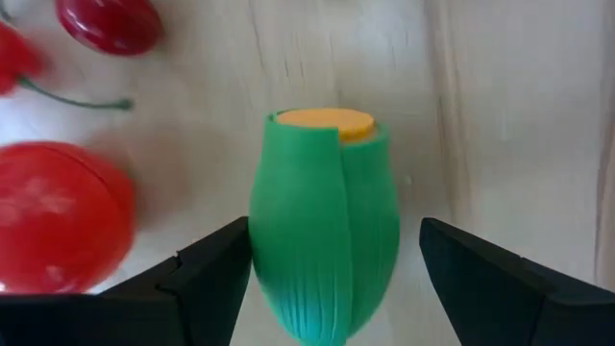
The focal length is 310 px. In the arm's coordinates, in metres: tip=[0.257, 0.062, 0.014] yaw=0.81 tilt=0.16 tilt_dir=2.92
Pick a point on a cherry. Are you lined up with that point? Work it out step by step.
Cherry: at (116, 25)
Where the gripper would land: (338, 230)
Error right in the image ≈ -0.066 m
Error up in the image ≈ 0.067 m
Image right, in the arm's axes = (cos(yaw), sin(yaw)) = (cos(0.81), sin(0.81)) = (0.689, 0.724)
Image up, in the arm's axes = (-sin(yaw), cos(yaw)) = (-0.724, 0.689)
Move = error right × image right + error up × image up = -0.066 × (0.689, 0.724) + 0.067 × (-0.724, 0.689) = (-0.094, -0.002) m
Goal = tip + move = (0.257, 0.062) + (-0.094, -0.002) = (0.163, 0.060) m
Length of the move = √((-0.094)² + (-0.002)²) = 0.094 m
Lined up (within 0.02 m)? 0.094 ≥ 0.02, so no
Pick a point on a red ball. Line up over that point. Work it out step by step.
Red ball: at (67, 195)
Where the gripper would land: (338, 230)
Error right in the image ≈ -0.082 m
Error up in the image ≈ 0.017 m
Image right, in the arm's axes = (cos(yaw), sin(yaw)) = (cos(0.81), sin(0.81)) = (0.689, 0.724)
Image up, in the arm's axes = (-sin(yaw), cos(yaw)) = (-0.724, 0.689)
Move = error right × image right + error up × image up = -0.082 × (0.689, 0.724) + 0.017 × (-0.724, 0.689) = (-0.069, -0.048) m
Goal = tip + move = (0.257, 0.062) + (-0.069, -0.048) = (0.188, 0.014) m
Length of the move = √((-0.069)² + (-0.048)²) = 0.084 m
Lined up before moving (within 0.02 m)? 0.084 ≥ 0.02, so no
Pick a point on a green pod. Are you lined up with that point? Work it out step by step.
Green pod: at (323, 202)
Where the gripper would land: (338, 230)
Error right in the image ≈ -0.004 m
Error up in the image ≈ 0.018 m
Image right, in the arm's axes = (cos(yaw), sin(yaw)) = (cos(0.81), sin(0.81)) = (0.689, 0.724)
Image up, in the arm's axes = (-sin(yaw), cos(yaw)) = (-0.724, 0.689)
Move = error right × image right + error up × image up = -0.004 × (0.689, 0.724) + 0.018 × (-0.724, 0.689) = (-0.016, 0.010) m
Goal = tip + move = (0.257, 0.062) + (-0.016, 0.010) = (0.241, 0.072) m
Length of the move = √((-0.016)² + 0.010²) = 0.019 m
Lined up (within 0.02 m)? 0.019 < 0.02, so yes
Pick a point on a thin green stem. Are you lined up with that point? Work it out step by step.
Thin green stem: at (122, 105)
Where the gripper would land: (338, 230)
Error right in the image ≈ -0.080 m
Error up in the image ≈ 0.044 m
Image right, in the arm's axes = (cos(yaw), sin(yaw)) = (cos(0.81), sin(0.81)) = (0.689, 0.724)
Image up, in the arm's axes = (-sin(yaw), cos(yaw)) = (-0.724, 0.689)
Move = error right × image right + error up × image up = -0.080 × (0.689, 0.724) + 0.044 × (-0.724, 0.689) = (-0.087, -0.028) m
Goal = tip + move = (0.257, 0.062) + (-0.087, -0.028) = (0.170, 0.034) m
Length of the move = √((-0.087)² + (-0.028)²) = 0.091 m
Lined up (within 0.02 m)? 0.091 ≥ 0.02, so no
